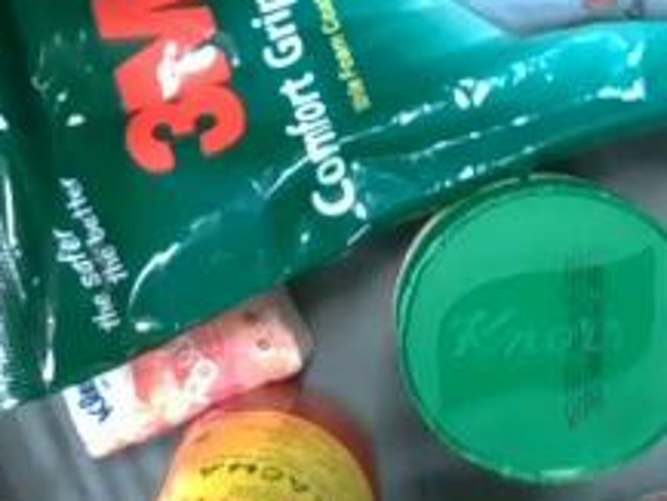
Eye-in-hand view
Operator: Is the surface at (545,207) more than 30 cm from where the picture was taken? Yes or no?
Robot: No.
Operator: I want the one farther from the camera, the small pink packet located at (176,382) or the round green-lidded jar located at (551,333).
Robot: The small pink packet.
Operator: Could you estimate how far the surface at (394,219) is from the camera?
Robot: 24.3 cm.
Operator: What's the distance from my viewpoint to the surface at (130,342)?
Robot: 24.2 cm.
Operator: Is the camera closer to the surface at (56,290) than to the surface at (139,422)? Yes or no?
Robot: Yes.
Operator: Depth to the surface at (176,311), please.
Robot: 24.2 cm.
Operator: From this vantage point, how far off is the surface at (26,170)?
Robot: 25.2 cm.
